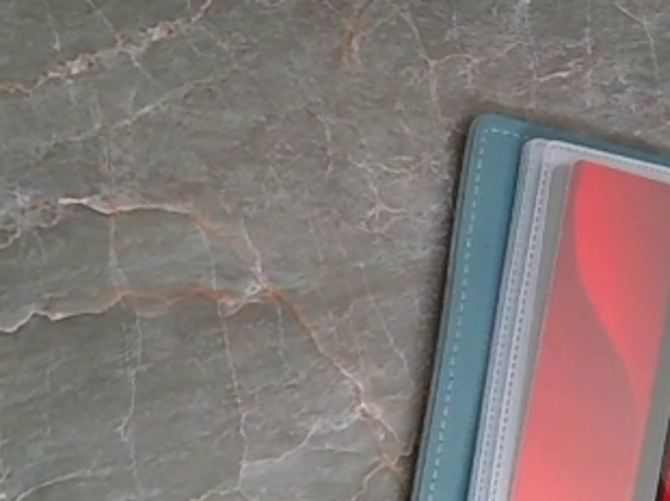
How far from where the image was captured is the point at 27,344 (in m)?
0.17

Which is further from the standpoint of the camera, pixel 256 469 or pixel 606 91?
pixel 606 91

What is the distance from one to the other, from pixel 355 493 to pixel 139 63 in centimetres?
10.1

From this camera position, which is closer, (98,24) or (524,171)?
(98,24)

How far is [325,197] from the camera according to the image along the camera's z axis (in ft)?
0.60

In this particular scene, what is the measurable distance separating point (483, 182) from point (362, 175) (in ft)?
0.09

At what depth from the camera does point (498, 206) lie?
192 mm

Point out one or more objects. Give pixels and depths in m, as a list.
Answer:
- holder [448,350]: 0.189 m

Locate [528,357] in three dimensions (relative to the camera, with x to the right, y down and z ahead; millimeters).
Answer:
(44, 25, 191)

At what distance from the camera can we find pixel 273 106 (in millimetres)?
180

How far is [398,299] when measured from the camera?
19.1cm

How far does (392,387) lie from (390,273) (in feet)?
0.09

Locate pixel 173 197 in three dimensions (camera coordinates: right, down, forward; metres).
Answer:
(-0.031, -0.010, 0.175)

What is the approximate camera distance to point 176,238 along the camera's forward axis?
0.18 metres

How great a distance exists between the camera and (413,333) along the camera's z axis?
193 millimetres

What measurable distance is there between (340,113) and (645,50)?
0.08 meters

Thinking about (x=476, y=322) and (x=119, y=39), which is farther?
(x=476, y=322)

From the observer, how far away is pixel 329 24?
0.600ft
